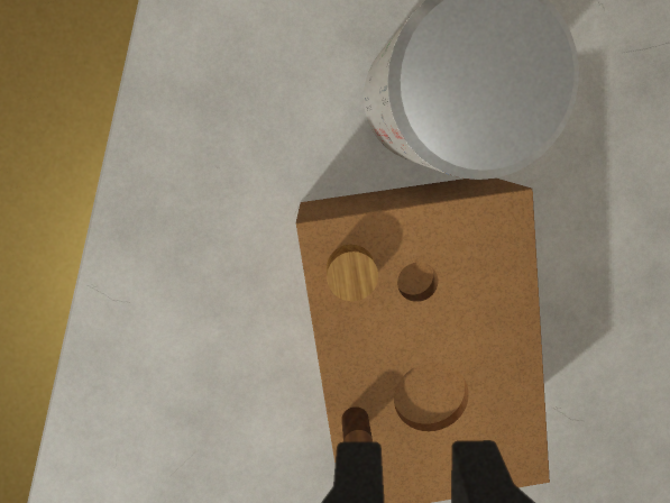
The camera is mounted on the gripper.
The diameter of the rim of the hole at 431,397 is 0.04 m.
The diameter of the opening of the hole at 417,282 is 0.02 m.
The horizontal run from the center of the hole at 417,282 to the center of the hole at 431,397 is 0.06 m.
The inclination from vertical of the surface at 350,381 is 90°.
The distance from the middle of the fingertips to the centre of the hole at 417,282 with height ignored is 0.03 m.
